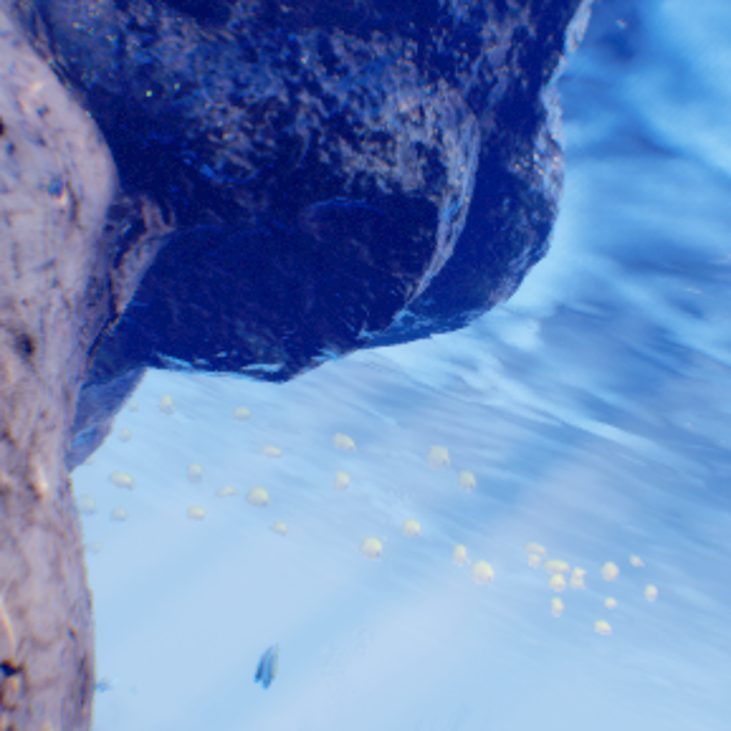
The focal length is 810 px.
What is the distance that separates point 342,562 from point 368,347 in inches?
1505

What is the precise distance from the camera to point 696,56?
770 centimetres

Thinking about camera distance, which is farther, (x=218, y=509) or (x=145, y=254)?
(x=218, y=509)

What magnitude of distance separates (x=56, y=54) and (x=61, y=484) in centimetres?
226

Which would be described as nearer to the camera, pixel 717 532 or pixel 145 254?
pixel 145 254

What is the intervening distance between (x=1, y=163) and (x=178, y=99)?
1.34 m

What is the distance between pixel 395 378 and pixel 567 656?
119ft

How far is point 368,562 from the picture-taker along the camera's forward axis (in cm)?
4913

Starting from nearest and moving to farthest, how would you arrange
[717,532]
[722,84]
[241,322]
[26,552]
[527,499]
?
1. [26,552]
2. [241,322]
3. [722,84]
4. [717,532]
5. [527,499]

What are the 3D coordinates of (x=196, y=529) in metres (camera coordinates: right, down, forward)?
(-15.53, 15.29, 77.77)

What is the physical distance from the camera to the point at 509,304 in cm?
1376

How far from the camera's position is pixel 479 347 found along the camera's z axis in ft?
51.9

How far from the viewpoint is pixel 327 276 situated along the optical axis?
5.30m

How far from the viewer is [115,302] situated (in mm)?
4594

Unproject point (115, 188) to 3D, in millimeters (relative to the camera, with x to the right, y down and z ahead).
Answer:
(-1309, -945, 4395)

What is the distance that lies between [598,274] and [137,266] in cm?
856

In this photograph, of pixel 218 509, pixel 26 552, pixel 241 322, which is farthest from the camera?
pixel 218 509

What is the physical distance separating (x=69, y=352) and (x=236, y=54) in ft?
6.33

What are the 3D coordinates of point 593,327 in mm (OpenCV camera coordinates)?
(3824, -644, 13193)

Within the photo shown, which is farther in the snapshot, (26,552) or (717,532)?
(717,532)

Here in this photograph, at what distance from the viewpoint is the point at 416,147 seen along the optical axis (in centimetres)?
481

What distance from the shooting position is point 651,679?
142 ft

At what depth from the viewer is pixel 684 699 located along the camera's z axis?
44.6 m
